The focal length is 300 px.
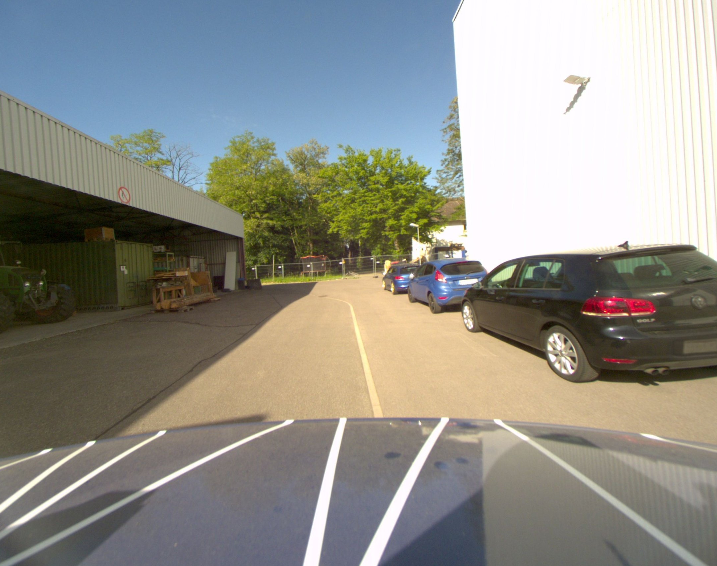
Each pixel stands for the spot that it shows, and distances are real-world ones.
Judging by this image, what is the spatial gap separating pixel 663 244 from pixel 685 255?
473mm

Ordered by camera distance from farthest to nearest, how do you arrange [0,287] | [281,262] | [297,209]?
1. [297,209]
2. [281,262]
3. [0,287]

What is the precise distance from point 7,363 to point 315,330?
6108 mm

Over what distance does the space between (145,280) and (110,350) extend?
339 inches

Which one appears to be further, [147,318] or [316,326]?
[147,318]

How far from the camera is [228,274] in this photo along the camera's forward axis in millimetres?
21894

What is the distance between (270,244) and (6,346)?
26.9 m

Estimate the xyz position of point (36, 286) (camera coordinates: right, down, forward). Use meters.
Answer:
(-9.39, 0.12, 8.30)

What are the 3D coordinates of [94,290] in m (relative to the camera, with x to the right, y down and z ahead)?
(-10.73, 0.30, 11.67)

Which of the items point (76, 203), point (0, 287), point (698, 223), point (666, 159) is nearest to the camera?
point (698, 223)

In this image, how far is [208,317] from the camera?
10311 mm

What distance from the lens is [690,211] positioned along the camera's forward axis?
6.27m

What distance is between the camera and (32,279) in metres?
8.26

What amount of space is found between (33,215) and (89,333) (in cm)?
1148

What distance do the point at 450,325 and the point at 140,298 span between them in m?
13.4

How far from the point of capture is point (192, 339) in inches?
280

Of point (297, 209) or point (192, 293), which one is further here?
point (297, 209)

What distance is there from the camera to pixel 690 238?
6332 millimetres

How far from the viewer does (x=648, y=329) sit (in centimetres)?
297

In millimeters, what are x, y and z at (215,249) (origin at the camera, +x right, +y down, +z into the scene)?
(-10955, -2598, 22290)

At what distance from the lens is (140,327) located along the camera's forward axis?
8.85 metres

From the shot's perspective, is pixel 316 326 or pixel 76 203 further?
pixel 76 203

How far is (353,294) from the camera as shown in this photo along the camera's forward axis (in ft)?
54.2
